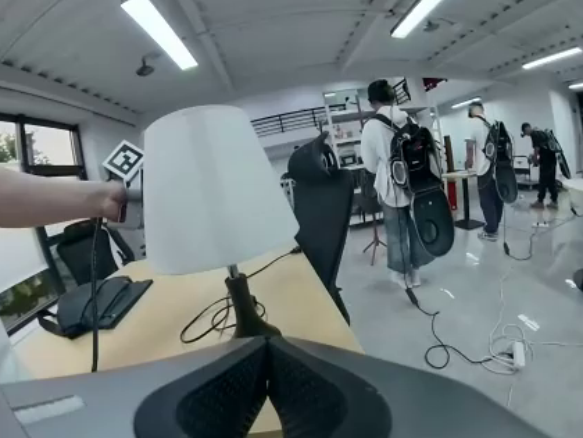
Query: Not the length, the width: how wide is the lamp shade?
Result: About 14.8 cm, judging by the image.
